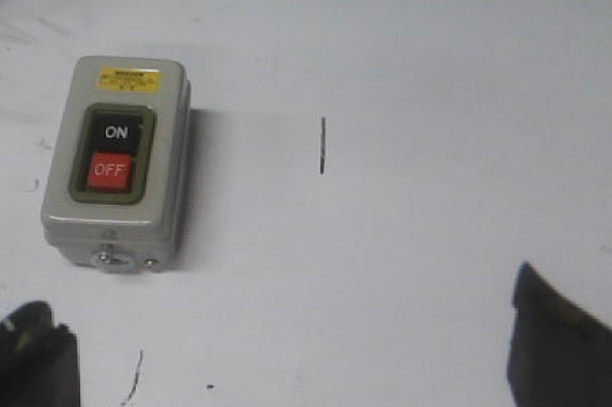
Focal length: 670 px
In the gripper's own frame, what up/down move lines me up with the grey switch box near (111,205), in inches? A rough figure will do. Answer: 2 in down.
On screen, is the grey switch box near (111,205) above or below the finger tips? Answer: Above.
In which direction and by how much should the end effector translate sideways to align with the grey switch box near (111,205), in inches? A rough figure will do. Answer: 3 in to the left.
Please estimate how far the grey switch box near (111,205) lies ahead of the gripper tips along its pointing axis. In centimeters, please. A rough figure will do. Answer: 18 cm.
